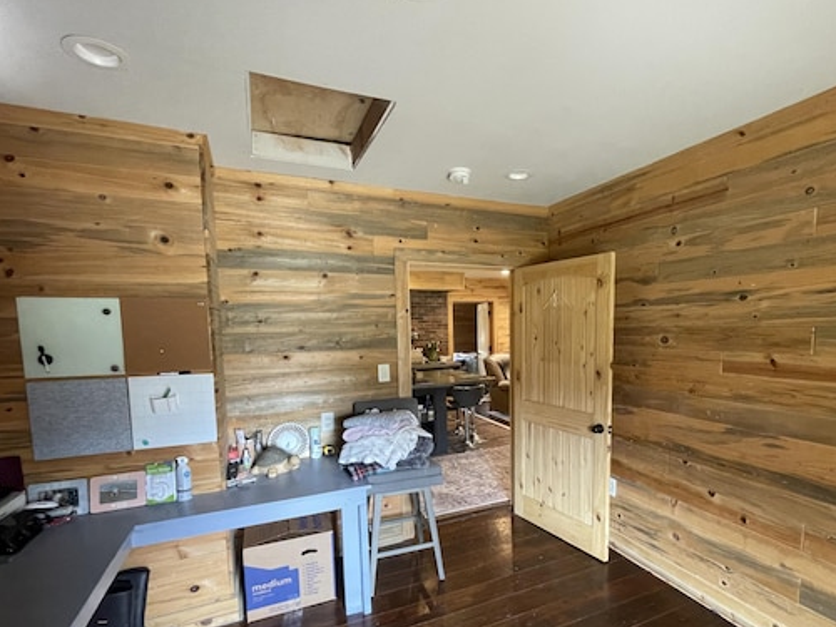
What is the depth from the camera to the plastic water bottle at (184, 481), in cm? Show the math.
Opposite edges: (182, 455), (185, 500)
Actual size across the line of sight ≈ 22.2 cm
Size in the image = sqrt((185 - 182)^2 + (500 - 455)^2) = 45 px
Focal length ≈ 420 px
Depth = focal length * actual size / size in the image = 420 * 22.2 / 45 = 207.2 cm
